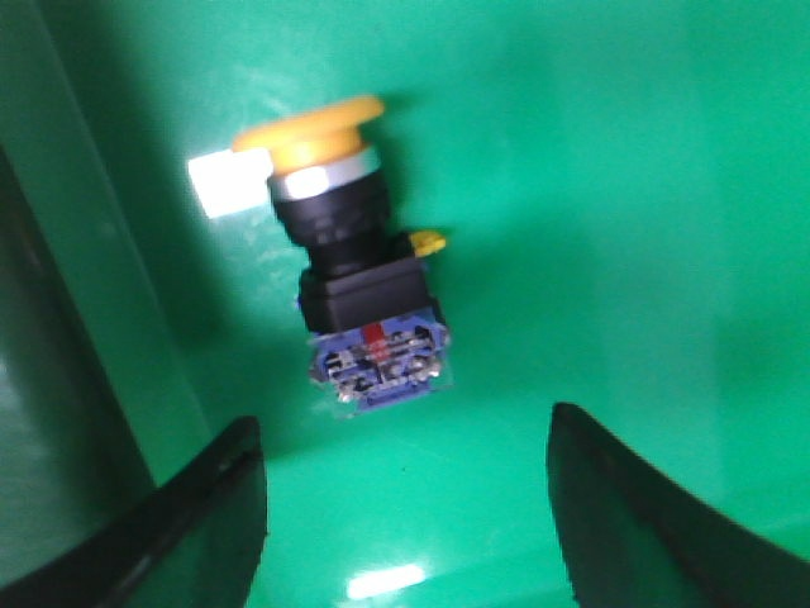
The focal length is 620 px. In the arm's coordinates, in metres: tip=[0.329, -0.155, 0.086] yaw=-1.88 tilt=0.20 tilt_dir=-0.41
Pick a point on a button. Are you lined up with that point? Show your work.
Button: pixel (344, 261)
Going straight down, the gripper lands at: (411, 383)
Offset right in the image: about -0.015 m
Offset up in the image: about 0.033 m
Image right, in the arm's axes = (cos(yaw), sin(yaw)) = (cos(-1.88), sin(-1.88)) = (-0.304, -0.953)
Image up, in the arm's axes = (-sin(yaw), cos(yaw)) = (0.953, -0.304)
Move = offset right * image right + offset up * image up = -0.015 * (-0.304, -0.953) + 0.033 * (0.953, -0.304) = (0.036, 0.004) m
Target = tip + move = (0.329, -0.155) + (0.036, 0.004) = (0.365, -0.151) m
Length of the move = sqrt(0.036^2 + 0.004^2) = 0.036 m
Lined up (within 0.02 m)? 0.036 >= 0.02, so no
